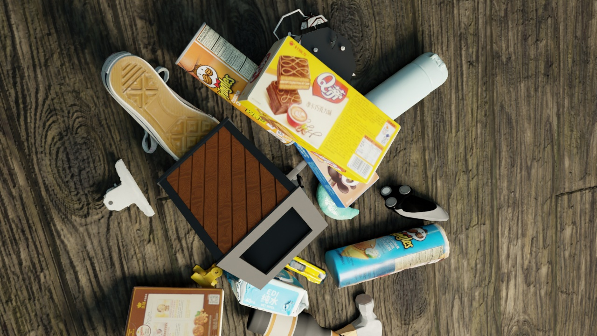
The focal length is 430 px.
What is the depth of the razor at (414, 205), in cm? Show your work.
Edge pixels: (382, 186), (444, 221)
True span across the view ≈ 13.7 cm
Span in pixels = sqrt((444 - 382)^2 + (221 - 186)^2) = 71 px
Distance from the camera = focal length * true span / span in pixels = 430 * 13.7 / 71 = 83.0 cm
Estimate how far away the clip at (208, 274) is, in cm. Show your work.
Edge pixels: (191, 276), (221, 275)
True span across the view ≈ 5.2 cm
Span in pixels = sqrt((221 - 191)^2 + (276 - 275)^2) = 30 px
Distance from the camera = focal length * true span / span in pixels = 430 * 5.2 / 30 = 74.5 cm
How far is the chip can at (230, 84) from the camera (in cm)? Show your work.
Edge pixels: (178, 57), (294, 142)
True span across the view ≈ 22.4 cm
Span in pixels = sqrt((294 - 178)^2 + (142 - 57)^2) = 144 px
Distance from the camera = focal length * true span / span in pixels = 430 * 22.4 / 144 = 66.9 cm
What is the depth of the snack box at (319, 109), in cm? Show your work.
Edge pixels: (259, 65), (384, 155)
True span across the view ≈ 23.3 cm
Span in pixels = sqrt((384 - 259)^2 + (155 - 65)^2) = 154 px
Distance from the camera = focal length * true span / span in pixels = 430 * 23.3 / 154 = 65.1 cm
